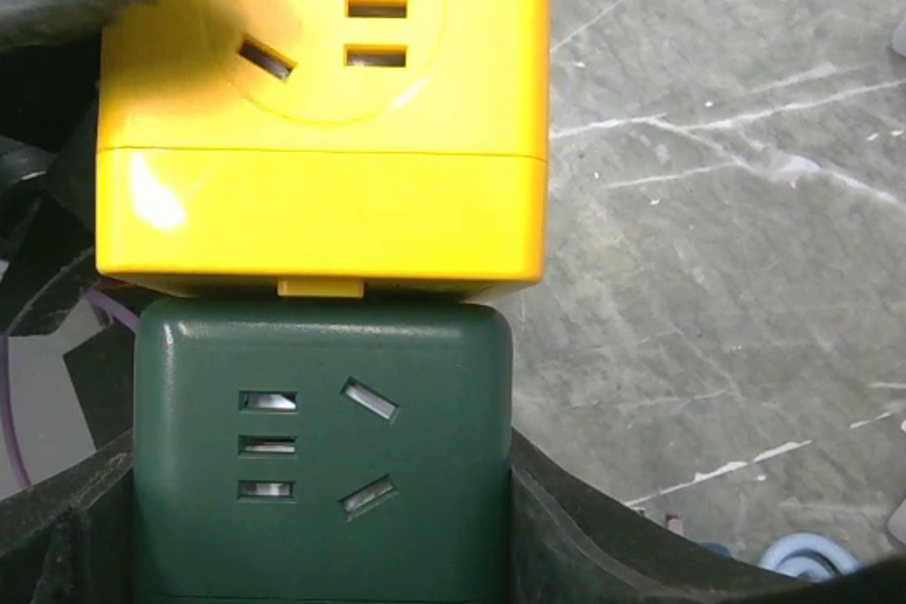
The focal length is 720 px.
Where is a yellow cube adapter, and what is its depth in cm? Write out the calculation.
Location: (322, 142)
Edge pixels: (101, 118), (545, 118)
Span in pixels = 545 - 101 = 444 px
Actual span ≈ 5.7 cm
Depth = focal length × actual span / span in pixels = 720 × 5.7 / 444 = 9.2 cm
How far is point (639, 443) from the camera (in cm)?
33.4
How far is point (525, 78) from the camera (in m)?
0.092
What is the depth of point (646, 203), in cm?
33.7
